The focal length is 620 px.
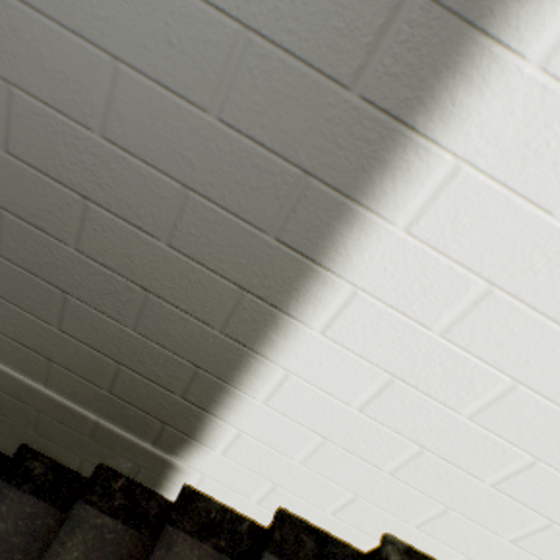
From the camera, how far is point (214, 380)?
1.65 metres

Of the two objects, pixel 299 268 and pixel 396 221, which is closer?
pixel 396 221

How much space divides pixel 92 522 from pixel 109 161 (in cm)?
130

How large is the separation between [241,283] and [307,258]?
0.59 feet

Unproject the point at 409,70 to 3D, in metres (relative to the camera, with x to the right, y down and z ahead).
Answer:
(0.19, -0.30, 1.04)

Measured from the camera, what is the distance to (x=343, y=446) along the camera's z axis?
1.66m

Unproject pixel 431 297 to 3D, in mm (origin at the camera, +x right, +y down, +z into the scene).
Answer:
(296, 47, 1280)

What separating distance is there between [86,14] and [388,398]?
3.31 ft

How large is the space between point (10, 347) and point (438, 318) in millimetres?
1291

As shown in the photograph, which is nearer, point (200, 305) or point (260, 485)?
point (200, 305)

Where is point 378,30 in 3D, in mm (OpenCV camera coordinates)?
(140, -357, 1022)

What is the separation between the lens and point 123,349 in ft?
5.55

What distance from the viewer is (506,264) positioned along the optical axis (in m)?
1.19

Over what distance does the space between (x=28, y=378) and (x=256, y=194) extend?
1139 millimetres

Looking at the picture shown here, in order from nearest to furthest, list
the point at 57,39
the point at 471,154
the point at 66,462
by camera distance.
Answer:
the point at 471,154, the point at 57,39, the point at 66,462

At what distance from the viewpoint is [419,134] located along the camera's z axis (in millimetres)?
1096

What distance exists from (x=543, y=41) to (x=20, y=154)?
101 centimetres

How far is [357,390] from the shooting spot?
1.51m

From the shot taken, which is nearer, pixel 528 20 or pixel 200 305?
pixel 528 20

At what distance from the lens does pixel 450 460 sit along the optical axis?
1.56 metres

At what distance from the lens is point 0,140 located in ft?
4.48

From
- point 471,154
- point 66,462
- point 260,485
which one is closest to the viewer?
point 471,154

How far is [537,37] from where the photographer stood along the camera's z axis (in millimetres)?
969
